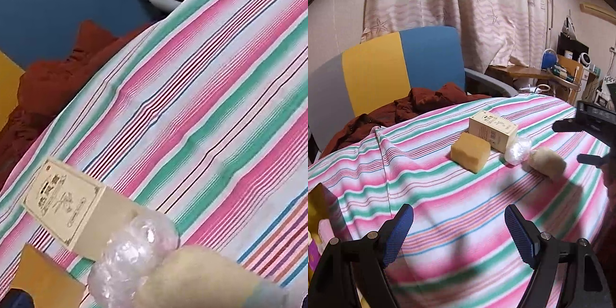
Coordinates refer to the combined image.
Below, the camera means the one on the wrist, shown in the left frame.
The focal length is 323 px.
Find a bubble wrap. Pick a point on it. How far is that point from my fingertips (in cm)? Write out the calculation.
Where the fingertips would meet: at (170, 284), depth ≈ 12.9 cm
Bubble wrap: at (129, 264), depth ≈ 19.4 cm
Forward = object depth - fingertip depth = 19.4 - 12.9 = 6.5 cm
Right of the fingertips ≈ -2.4 cm
Down from the fingertips ≈ 0.6 cm
Distance = √(forward² + right² + down²) = √(6.5² + (-2.4)² + 0.6²) = 7.0 cm
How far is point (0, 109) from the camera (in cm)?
78.7
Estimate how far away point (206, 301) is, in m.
0.14
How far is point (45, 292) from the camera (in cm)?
22.6
